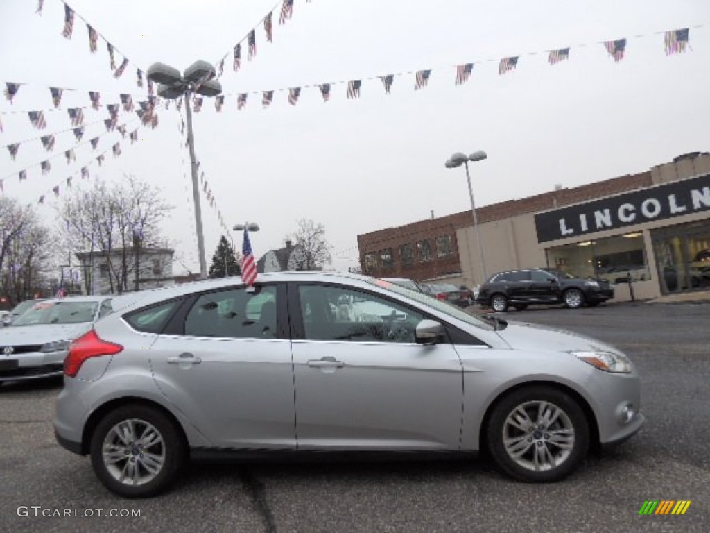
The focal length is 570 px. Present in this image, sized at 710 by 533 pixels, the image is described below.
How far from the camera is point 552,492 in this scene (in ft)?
11.2

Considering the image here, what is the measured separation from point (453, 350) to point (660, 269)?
20859 millimetres

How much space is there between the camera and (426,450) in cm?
361

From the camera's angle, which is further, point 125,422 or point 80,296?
point 80,296

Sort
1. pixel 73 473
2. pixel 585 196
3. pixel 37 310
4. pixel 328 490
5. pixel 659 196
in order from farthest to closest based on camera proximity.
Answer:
pixel 585 196 → pixel 659 196 → pixel 37 310 → pixel 73 473 → pixel 328 490

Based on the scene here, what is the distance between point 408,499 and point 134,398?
1.89m

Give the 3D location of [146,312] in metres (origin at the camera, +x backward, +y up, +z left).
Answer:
(-4.04, -0.33, 1.48)

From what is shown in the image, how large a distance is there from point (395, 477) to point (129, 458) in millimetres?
1765

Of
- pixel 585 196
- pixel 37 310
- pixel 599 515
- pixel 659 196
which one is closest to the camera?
pixel 599 515

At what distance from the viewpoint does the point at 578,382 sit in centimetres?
356

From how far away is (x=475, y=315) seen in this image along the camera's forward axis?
443 cm

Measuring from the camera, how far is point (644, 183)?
42.1 meters

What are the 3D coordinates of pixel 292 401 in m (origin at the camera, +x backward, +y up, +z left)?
(-3.67, -0.87, 0.40)

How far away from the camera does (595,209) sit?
23.1 m

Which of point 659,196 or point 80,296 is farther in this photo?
point 659,196

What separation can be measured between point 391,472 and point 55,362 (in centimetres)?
640

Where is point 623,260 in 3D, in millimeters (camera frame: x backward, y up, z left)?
(-22578, 234, -10660)

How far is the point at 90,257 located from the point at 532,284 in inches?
957

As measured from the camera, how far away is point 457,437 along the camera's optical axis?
3605 millimetres

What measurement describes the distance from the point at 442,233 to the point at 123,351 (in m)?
48.5

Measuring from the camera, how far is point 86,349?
3896 millimetres

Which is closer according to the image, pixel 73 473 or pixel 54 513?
pixel 54 513

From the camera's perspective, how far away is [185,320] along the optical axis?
13.0 feet
